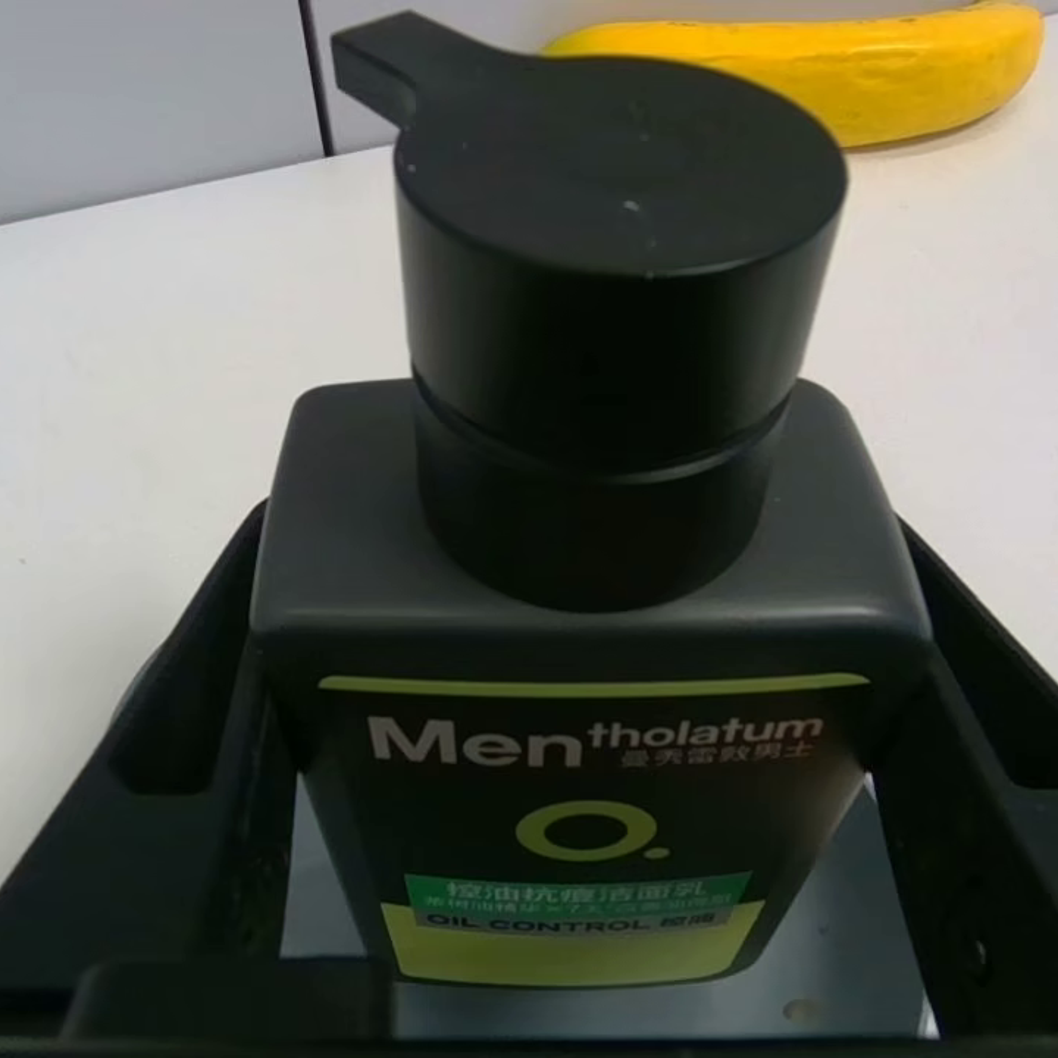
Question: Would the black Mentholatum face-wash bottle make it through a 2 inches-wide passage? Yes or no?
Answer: no

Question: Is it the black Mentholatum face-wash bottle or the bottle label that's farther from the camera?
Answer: the bottle label

